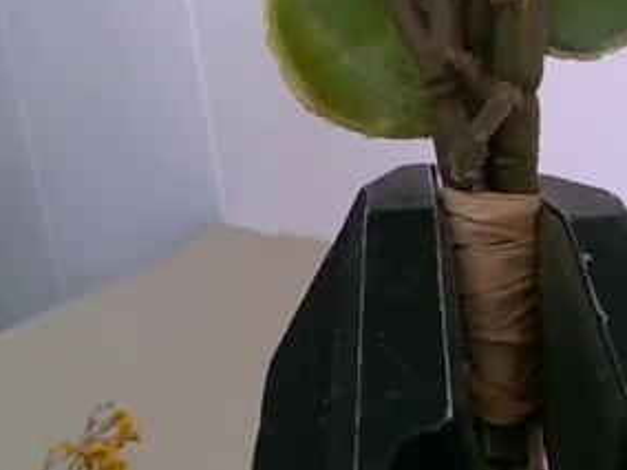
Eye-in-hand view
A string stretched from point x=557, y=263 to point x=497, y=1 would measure 1 in.
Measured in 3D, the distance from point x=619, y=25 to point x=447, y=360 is 2 in.
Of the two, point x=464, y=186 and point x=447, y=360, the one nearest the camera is point x=447, y=360.
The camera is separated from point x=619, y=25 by 4 in.
